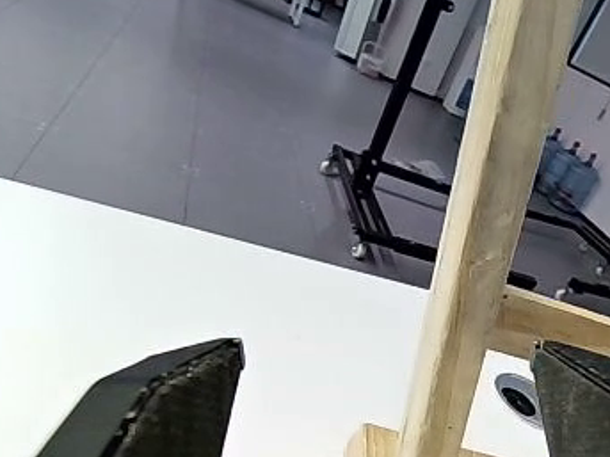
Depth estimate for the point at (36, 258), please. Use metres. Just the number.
0.344

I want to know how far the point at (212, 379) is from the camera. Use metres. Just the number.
0.089

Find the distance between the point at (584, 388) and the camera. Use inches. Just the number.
2.8

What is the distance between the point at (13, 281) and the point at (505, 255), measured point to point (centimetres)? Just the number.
27.2

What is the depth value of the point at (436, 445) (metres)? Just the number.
0.169

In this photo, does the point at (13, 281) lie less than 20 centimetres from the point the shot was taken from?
no

